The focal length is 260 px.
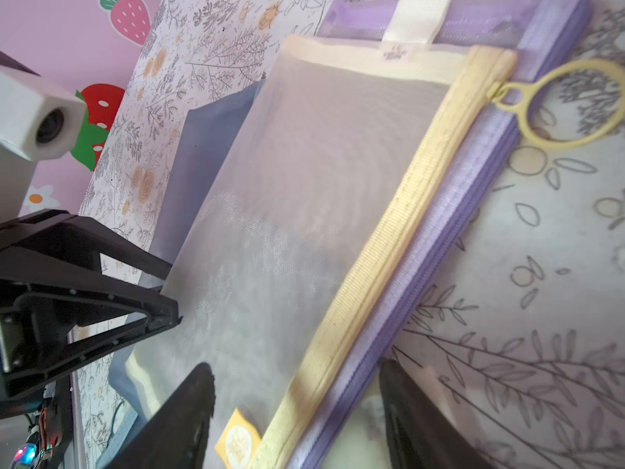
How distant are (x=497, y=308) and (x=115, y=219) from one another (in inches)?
16.07

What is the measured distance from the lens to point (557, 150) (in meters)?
0.09

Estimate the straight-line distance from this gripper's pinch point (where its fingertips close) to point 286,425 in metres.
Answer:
0.02

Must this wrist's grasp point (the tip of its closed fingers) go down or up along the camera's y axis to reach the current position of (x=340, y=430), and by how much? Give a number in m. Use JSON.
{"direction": "down", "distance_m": 0.021}

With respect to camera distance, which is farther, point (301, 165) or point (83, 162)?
point (83, 162)

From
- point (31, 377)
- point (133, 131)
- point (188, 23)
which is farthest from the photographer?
point (133, 131)

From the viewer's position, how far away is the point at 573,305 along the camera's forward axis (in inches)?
3.32

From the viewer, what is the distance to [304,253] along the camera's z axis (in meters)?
0.12

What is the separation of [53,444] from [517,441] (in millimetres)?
431

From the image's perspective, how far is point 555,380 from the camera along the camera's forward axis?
83 mm

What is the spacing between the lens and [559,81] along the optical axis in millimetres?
95

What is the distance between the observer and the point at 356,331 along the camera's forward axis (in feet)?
0.33

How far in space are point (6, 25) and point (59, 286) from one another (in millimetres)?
503

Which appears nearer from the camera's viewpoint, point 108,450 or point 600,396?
point 600,396

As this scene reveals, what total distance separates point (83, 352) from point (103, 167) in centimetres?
39.9

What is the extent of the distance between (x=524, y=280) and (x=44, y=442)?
0.47m

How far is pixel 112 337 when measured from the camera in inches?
5.59

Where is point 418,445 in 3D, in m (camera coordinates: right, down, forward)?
(0.027, 0.051, 0.072)

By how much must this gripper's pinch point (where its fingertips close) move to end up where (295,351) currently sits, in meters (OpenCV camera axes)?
(-0.002, 0.001, 0.026)

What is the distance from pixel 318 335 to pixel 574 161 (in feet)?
0.33

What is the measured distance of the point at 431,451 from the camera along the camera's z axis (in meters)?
0.07

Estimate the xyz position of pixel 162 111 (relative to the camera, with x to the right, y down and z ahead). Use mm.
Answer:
(-184, -140, 307)

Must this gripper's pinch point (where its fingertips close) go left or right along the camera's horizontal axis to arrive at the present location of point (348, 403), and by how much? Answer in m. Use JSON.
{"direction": "right", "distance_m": 0.019}

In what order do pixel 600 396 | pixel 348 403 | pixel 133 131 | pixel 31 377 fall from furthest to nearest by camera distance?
pixel 133 131, pixel 31 377, pixel 348 403, pixel 600 396

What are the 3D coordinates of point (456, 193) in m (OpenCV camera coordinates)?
(0.050, -0.014, 0.097)

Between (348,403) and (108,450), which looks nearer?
(348,403)

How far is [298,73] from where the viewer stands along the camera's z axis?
0.15 m
